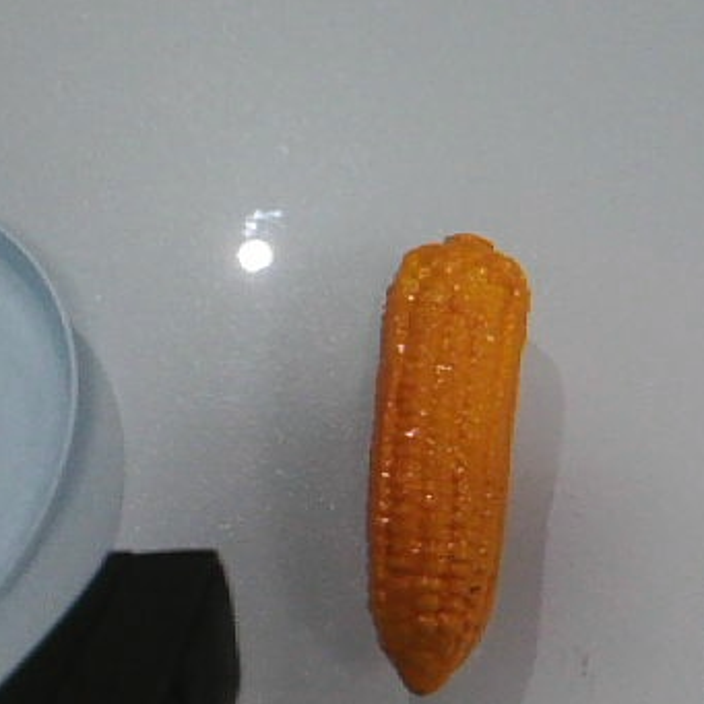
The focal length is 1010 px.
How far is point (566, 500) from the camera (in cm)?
32.2
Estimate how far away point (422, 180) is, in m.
0.37
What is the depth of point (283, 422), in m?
0.34
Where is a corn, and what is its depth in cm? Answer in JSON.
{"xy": [457, 304], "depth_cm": 30.4}
